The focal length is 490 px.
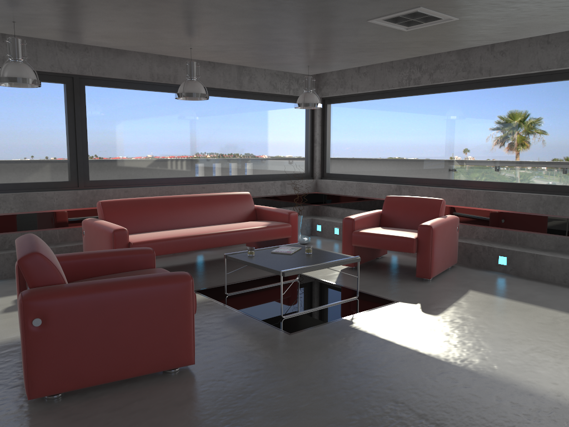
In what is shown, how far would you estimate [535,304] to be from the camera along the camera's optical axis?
15.9 feet

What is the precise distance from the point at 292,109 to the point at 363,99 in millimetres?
1291

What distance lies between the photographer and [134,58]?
6777 millimetres

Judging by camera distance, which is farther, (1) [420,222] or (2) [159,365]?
(1) [420,222]

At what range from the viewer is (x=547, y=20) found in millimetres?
4351

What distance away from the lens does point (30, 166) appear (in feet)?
20.4

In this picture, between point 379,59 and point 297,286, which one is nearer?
point 297,286

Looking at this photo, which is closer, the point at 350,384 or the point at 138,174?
the point at 350,384

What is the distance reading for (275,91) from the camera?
8.36m

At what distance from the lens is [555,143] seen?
6.07 meters

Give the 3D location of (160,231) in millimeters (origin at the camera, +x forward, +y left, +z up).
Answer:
(6049, 1524, -222)

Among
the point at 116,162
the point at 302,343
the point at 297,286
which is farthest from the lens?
the point at 116,162

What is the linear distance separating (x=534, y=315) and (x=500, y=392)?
1741 mm

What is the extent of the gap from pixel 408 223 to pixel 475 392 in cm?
357

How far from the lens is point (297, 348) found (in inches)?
148

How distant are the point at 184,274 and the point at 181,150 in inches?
179

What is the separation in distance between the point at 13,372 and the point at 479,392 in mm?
3055

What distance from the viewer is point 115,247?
5.21 m

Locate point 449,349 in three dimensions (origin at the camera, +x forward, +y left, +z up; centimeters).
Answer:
(372, -125, -103)

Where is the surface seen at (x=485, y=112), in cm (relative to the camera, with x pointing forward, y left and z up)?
(674, -275, 138)

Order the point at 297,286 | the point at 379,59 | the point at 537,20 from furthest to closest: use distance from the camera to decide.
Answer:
the point at 379,59
the point at 297,286
the point at 537,20

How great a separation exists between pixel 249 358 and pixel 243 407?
2.24 feet

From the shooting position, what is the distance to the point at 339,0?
3807 millimetres
